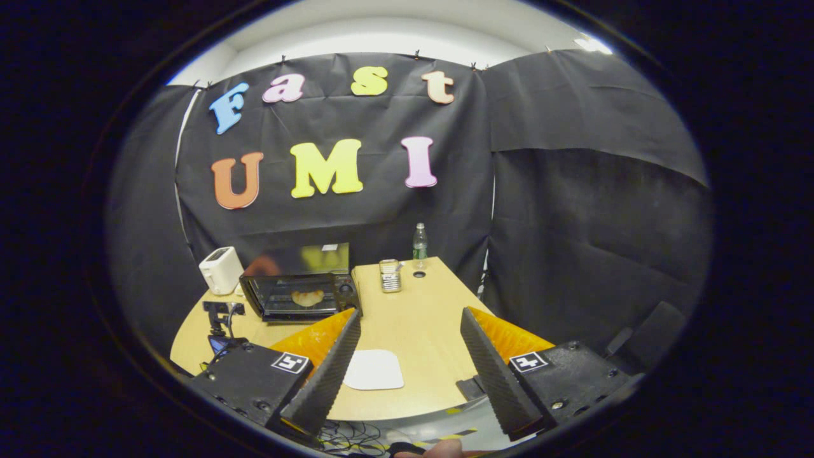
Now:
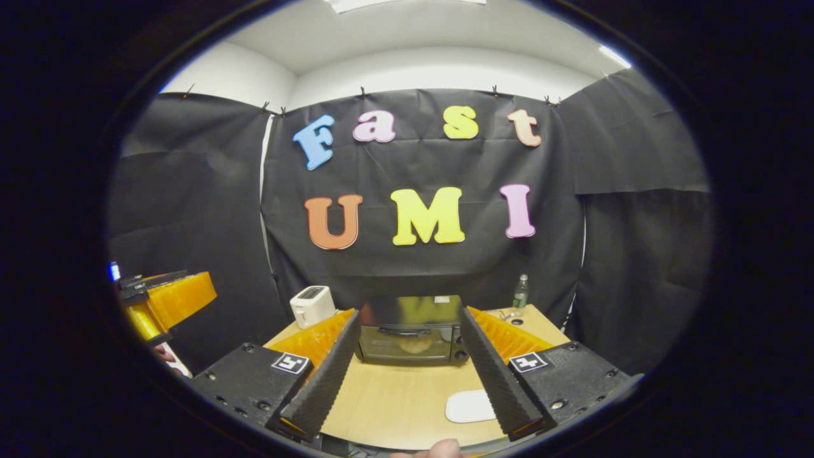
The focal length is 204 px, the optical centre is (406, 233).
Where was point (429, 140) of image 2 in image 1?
[335, 97]
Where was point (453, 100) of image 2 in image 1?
[369, 61]
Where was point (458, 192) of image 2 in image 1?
[357, 143]
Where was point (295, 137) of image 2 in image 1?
[211, 106]
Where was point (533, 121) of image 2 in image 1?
[449, 81]
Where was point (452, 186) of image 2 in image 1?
[352, 138]
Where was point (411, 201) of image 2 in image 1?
[309, 154]
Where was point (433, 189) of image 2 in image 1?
[332, 141]
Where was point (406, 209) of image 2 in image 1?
[305, 162]
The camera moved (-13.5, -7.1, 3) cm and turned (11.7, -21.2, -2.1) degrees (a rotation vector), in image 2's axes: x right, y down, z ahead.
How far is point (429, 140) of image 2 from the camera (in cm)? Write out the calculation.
Same point in image 1: (335, 97)
Lens distortion: too large to triangulate
Estimated depth ≈ 97.6 cm
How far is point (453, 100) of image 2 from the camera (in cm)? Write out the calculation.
Same point in image 1: (369, 61)
Lens distortion: too large to triangulate
Estimated depth ≈ 92.5 cm
